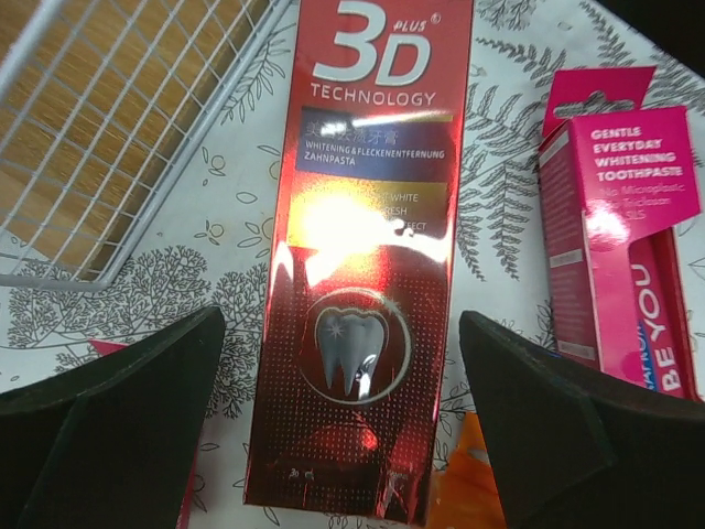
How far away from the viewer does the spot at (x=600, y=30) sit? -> The distance from the camera to the spot at (x=600, y=30) comes out to 16.8 centimeters.
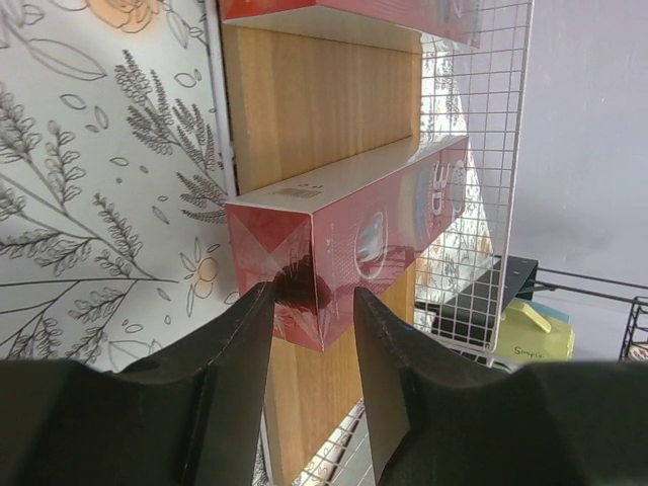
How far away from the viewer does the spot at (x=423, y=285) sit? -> The distance from the camera to the spot at (x=423, y=285) comes out to 40.4 centimeters.
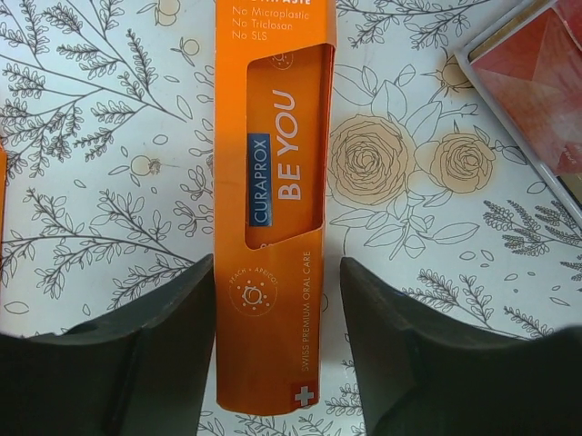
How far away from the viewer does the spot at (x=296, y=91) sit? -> The distance from the camera to the spot at (x=296, y=91) comes out to 12.6 centimeters.
